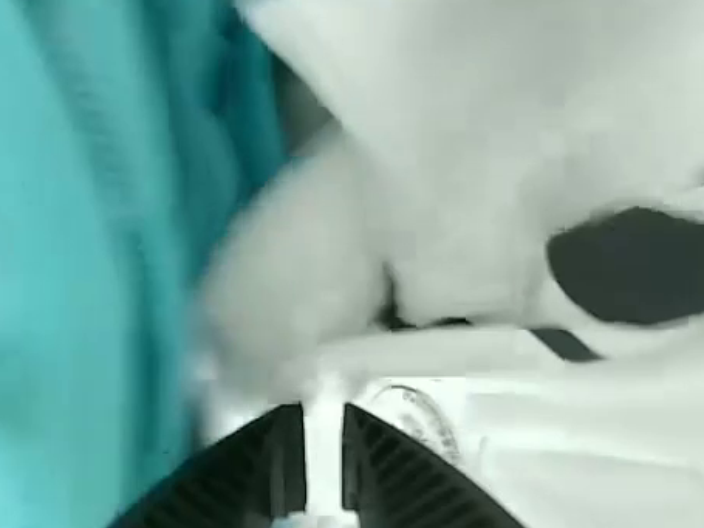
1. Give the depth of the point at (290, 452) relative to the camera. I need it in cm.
Approximately 12.3 cm
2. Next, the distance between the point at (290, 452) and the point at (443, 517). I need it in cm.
Approximately 3.4 cm
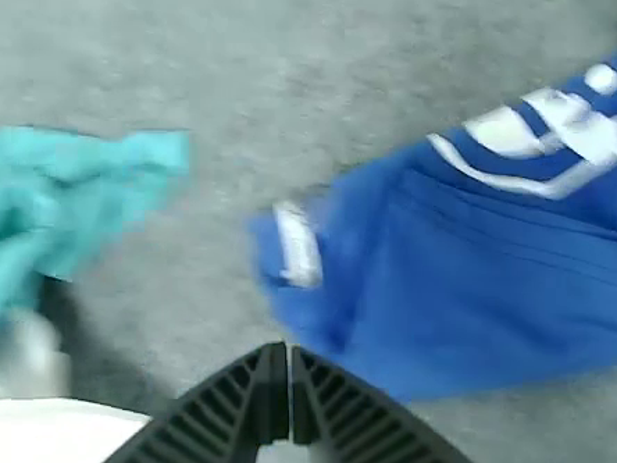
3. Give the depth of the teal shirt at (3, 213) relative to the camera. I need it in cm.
Approximately 26.9 cm
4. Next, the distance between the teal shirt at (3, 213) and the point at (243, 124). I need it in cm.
Approximately 12.3 cm
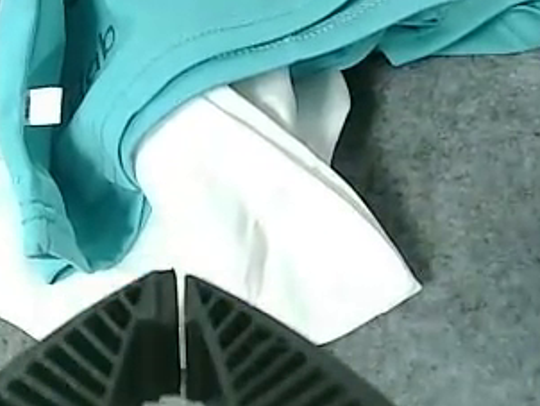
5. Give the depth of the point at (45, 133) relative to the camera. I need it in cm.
Approximately 29.6 cm
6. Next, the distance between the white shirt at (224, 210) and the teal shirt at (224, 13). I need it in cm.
Approximately 6.8 cm
